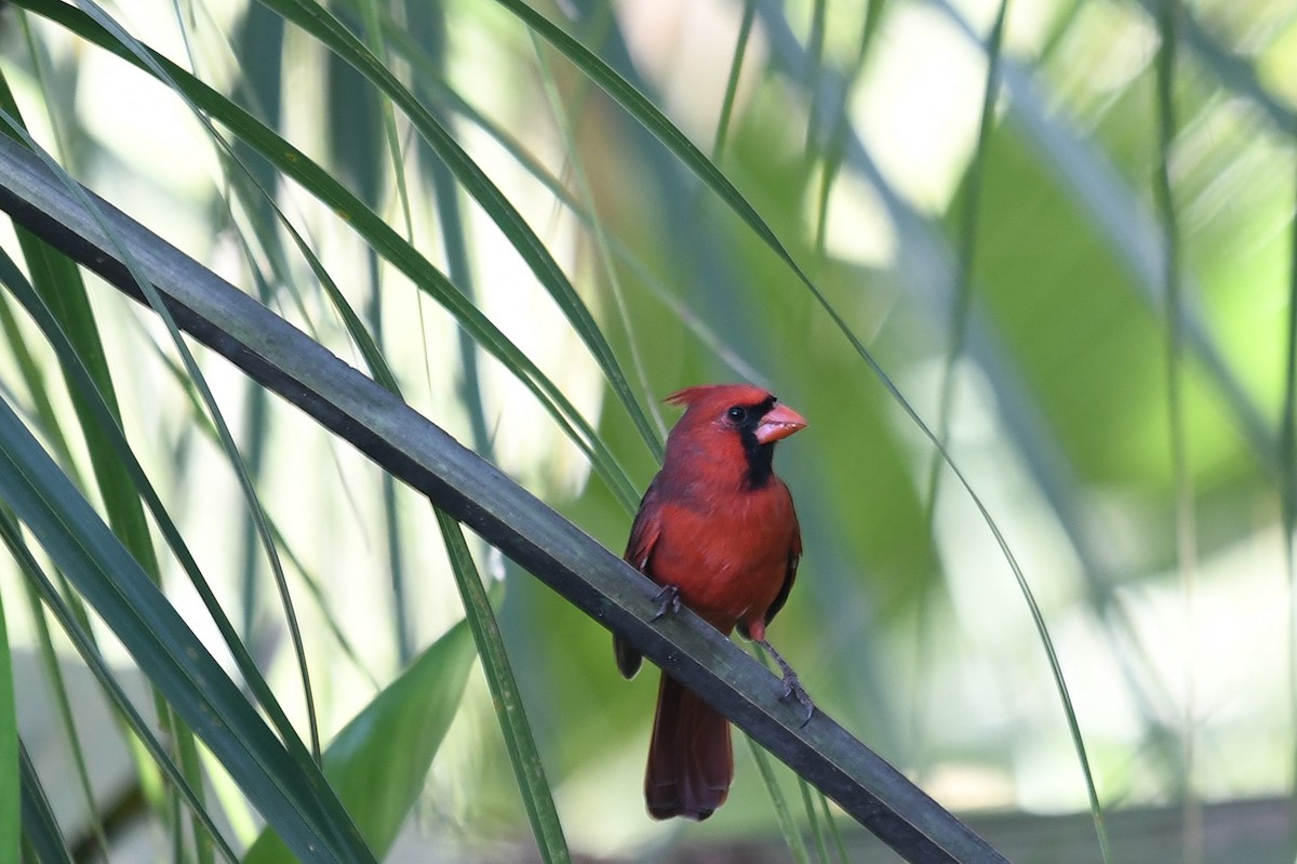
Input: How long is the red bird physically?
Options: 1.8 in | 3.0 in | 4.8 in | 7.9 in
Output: 7.9 in
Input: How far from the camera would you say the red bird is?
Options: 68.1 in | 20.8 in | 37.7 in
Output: 37.7 in
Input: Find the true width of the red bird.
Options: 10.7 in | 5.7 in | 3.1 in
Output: 3.1 in
